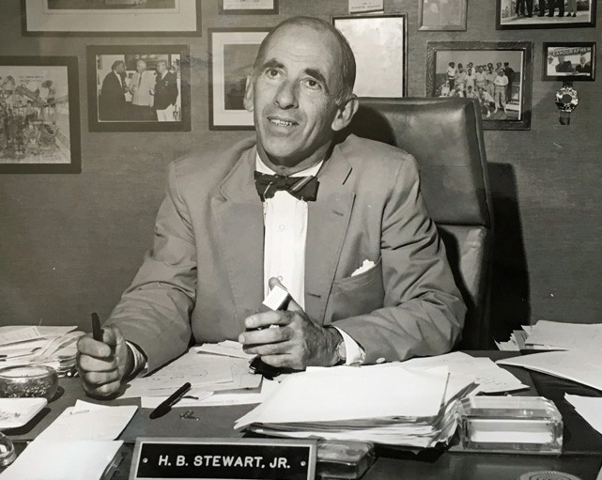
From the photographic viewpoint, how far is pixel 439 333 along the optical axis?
1438mm

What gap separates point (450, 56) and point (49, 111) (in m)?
1.31

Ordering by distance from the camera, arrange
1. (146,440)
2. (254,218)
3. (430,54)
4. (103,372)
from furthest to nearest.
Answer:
1. (430,54)
2. (254,218)
3. (103,372)
4. (146,440)

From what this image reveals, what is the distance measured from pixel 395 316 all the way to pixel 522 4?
1.40m

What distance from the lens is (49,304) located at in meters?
2.59

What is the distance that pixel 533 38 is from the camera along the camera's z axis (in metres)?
2.42

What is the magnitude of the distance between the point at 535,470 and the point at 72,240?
2.00m

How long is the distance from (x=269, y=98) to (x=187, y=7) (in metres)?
0.94

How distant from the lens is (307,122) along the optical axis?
5.48 ft

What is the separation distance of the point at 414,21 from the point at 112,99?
39.5 inches

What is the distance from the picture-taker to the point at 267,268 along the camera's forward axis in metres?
1.77

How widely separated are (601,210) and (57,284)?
1.80 meters

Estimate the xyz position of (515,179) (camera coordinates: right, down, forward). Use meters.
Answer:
(0.69, -0.19, 2.51)

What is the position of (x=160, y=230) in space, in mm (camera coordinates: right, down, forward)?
(-310, -21, 1677)

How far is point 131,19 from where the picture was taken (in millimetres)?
2414

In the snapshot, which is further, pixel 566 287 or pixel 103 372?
pixel 566 287

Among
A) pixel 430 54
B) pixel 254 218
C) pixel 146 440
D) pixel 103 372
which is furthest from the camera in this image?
pixel 430 54

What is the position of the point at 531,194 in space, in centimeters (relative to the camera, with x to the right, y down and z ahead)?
(74, -15, 252)

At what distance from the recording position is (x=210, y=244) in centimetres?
165

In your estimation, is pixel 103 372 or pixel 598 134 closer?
pixel 103 372

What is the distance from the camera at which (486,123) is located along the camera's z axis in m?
2.47

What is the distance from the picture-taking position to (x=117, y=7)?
2395 mm

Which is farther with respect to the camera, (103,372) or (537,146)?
(537,146)
